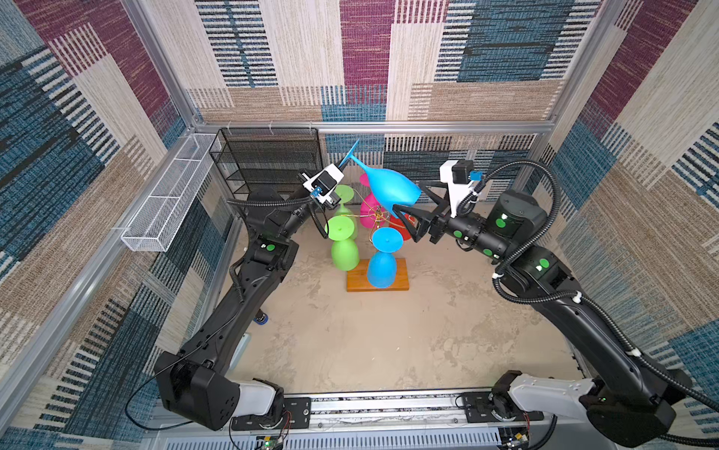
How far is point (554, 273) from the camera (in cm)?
44.2
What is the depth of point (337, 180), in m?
0.49
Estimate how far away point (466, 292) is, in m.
0.97
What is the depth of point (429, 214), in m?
0.48
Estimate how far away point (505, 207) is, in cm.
41.3
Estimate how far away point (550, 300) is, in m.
0.42
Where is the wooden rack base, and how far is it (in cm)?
(355, 282), 96.9 cm
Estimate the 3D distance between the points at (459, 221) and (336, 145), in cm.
68.0
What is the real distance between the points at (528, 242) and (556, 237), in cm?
70.3
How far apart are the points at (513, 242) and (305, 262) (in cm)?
76.3
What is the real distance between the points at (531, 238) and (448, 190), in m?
0.14
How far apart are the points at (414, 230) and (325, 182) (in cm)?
19.4
